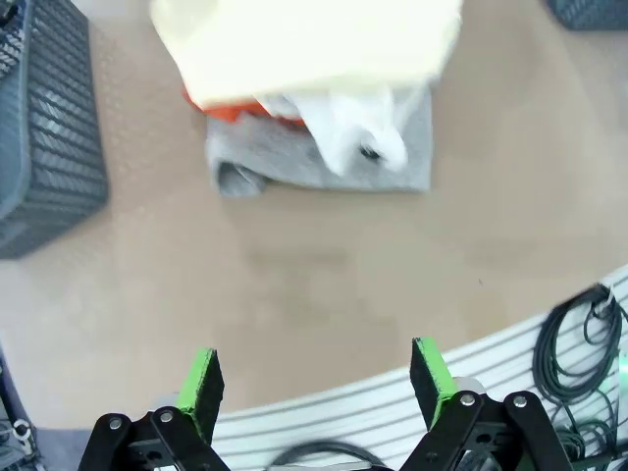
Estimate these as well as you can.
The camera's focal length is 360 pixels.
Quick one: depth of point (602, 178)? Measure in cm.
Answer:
About 28 centimetres
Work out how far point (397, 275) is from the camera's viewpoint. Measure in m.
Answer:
About 0.30 metres
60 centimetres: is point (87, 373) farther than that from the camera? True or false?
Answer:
False
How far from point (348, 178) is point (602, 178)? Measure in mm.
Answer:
About 277 millimetres
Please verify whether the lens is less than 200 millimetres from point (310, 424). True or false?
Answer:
False
